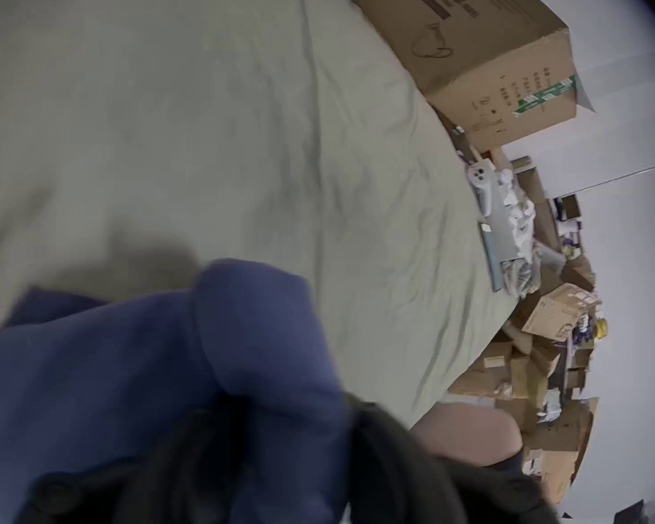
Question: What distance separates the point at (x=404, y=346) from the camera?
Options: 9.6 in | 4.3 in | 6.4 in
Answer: 9.6 in

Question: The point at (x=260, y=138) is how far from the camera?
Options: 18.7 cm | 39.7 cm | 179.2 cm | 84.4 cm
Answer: 18.7 cm

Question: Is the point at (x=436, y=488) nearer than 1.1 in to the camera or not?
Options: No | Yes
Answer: No

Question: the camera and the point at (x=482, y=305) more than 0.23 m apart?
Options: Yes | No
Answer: Yes

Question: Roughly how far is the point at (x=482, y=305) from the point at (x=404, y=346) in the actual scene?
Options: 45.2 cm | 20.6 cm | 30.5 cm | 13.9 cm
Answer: 30.5 cm

